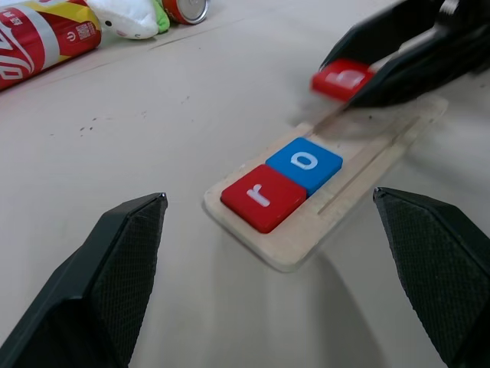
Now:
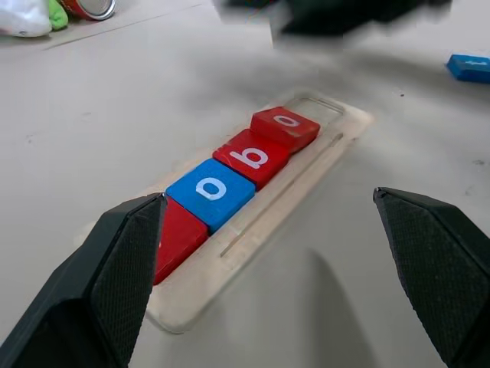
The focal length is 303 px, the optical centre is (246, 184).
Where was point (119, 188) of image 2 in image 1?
[221, 158]
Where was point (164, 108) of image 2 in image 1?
[255, 96]
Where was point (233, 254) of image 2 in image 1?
[321, 215]
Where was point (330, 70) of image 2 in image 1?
hidden
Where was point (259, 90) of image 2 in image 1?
hidden
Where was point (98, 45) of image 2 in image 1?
[194, 45]
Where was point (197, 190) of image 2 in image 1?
[289, 161]
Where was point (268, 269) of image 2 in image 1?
[352, 230]
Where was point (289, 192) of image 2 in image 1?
[371, 169]
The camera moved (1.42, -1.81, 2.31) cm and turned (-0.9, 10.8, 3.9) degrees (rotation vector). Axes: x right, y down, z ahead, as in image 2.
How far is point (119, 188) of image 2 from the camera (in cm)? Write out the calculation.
In image 1: (221, 158)
Lens distortion: small
With the camera's turn undone = (221, 158) rotated by (0.9, -10.8, -3.9) degrees = (160, 156)
Parallax in x = 160 − 119 = 41 px
Pixels from centre = 160 − 246 = -86 px
Depth = (focal length × move right − pixels from centre × move ahead) ÷ parallax = (303 × 1.42 − (-86) × 2.31) ÷ 41 = (430.26 − (-198.66)) ÷ 41 = 628.92 ÷ 41 = 15.3 cm
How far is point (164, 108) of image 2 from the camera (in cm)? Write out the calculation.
In image 1: (255, 96)
Lens distortion: small
With the camera's turn undone = (255, 96) rotated by (0.9, -10.8, -3.9) degrees = (191, 91)
Parallax in x = 191 − 164 = 27 px
Pixels from centre = 191 − 246 = -55 px
Depth = (focal length × move right − pixels from centre × move ahead) ÷ parallax = (303 × 1.42 − (-55) × 2.31) ÷ 27 = (430.26 − (-127.05)) ÷ 27 = 557.31 ÷ 27 = 20.6 cm
